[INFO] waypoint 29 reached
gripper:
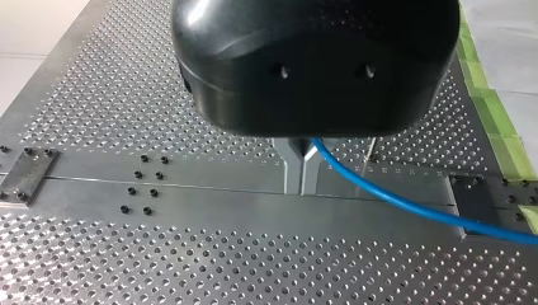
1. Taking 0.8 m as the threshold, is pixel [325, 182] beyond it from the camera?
No
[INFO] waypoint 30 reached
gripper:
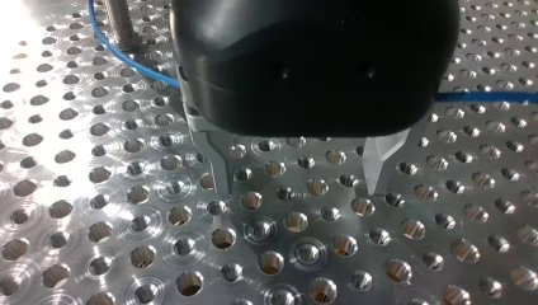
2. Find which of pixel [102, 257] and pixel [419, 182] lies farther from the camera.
pixel [419, 182]
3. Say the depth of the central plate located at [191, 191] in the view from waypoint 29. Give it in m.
0.539
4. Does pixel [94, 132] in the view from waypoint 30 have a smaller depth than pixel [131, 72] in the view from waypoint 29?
Yes
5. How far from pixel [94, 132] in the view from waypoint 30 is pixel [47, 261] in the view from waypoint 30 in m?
0.065
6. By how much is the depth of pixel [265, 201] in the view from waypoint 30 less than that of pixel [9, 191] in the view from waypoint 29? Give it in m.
0.368
